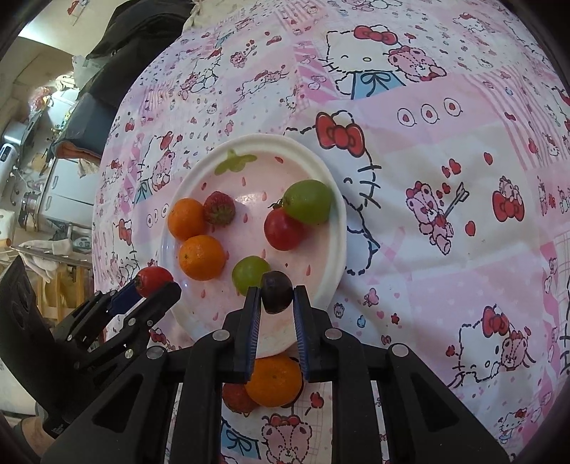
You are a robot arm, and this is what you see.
Operator: The strawberry seen at <218, 205> — how wide is it in reality? Reply in plain English.
Robot: The width across the strawberry seen at <218, 205> works out to 31 millimetres.
Operator: open gripper how much for the dark fruit seen at <276, 284>? Reply in plain English.
Robot: The breadth of the dark fruit seen at <276, 284> is about 17 millimetres.
Operator: So which is further, the plate seen at <256, 181> or the dark fruit seen at <276, 284>? Reply in plain English.
Robot: Comparing how far the plate seen at <256, 181> and the dark fruit seen at <276, 284> are from the camera, the farther is the plate.
Operator: How far off is the strawberry seen at <218, 205> from whoever took this picture? Reply in plain English.
Robot: Along the camera's viewing axis, the strawberry seen at <218, 205> is 195 millimetres out.
